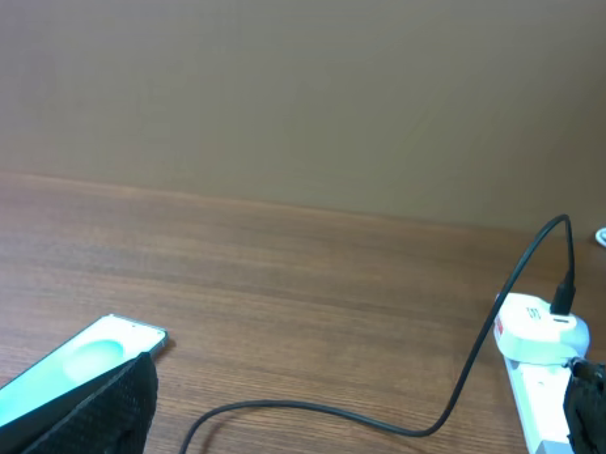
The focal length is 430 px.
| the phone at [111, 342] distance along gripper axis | 8 in. |
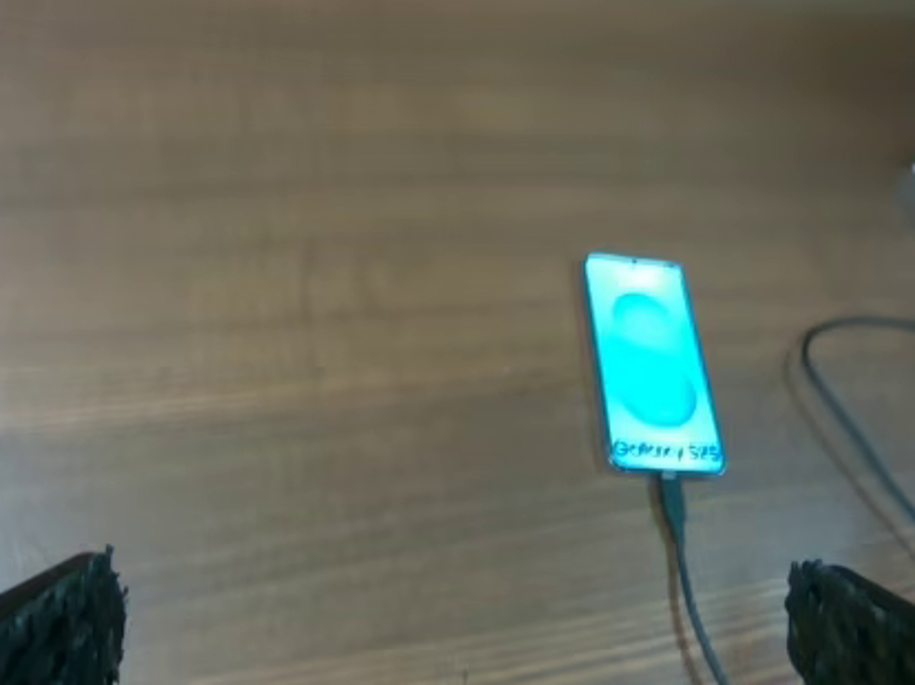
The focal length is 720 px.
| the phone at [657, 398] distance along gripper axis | 11 in. |
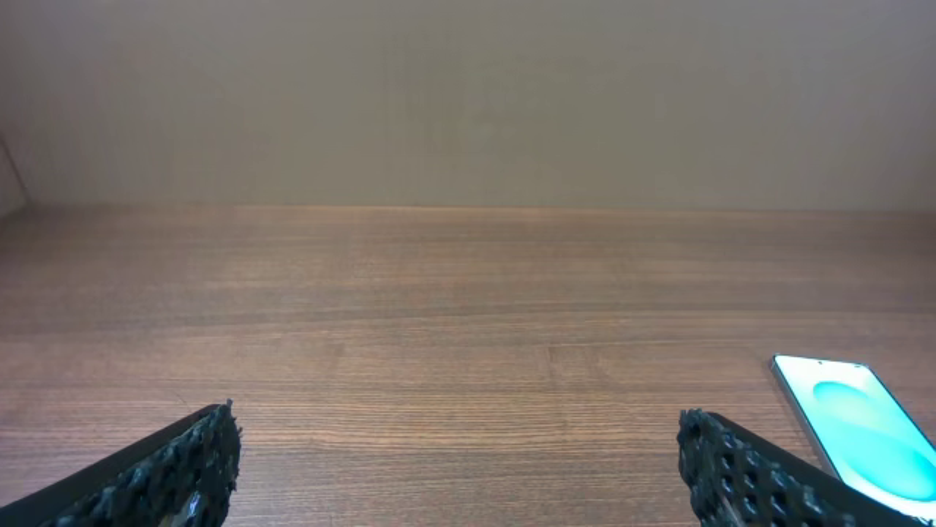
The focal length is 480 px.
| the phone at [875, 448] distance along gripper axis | 6 in. |
